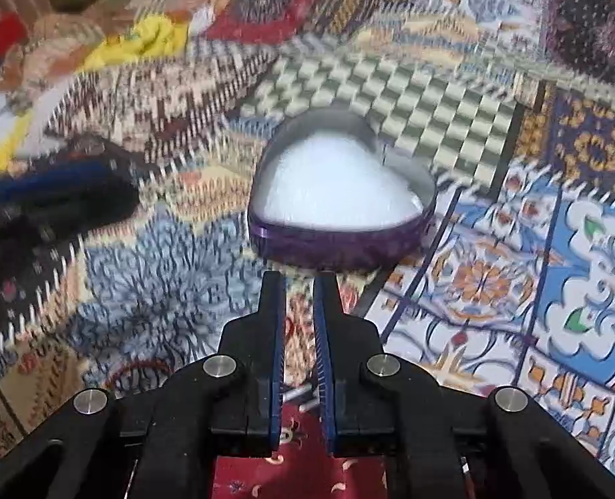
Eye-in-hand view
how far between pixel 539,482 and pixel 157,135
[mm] 328
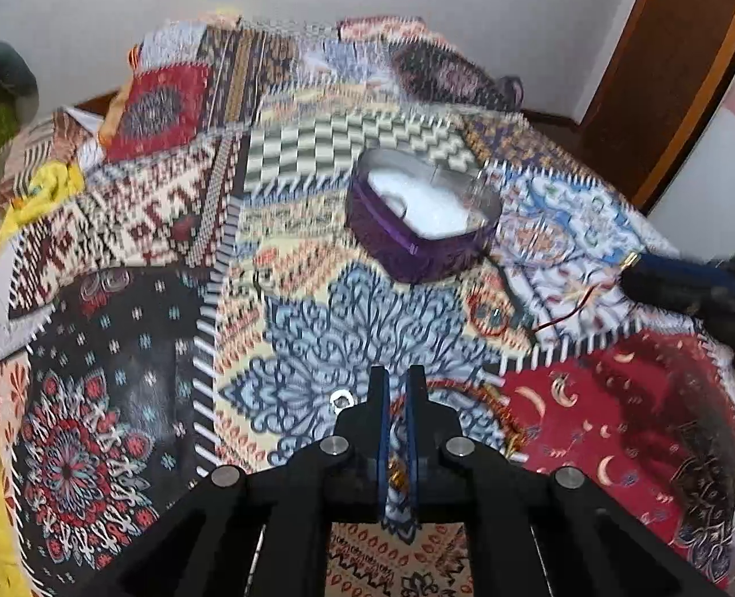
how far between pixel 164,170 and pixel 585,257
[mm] 331
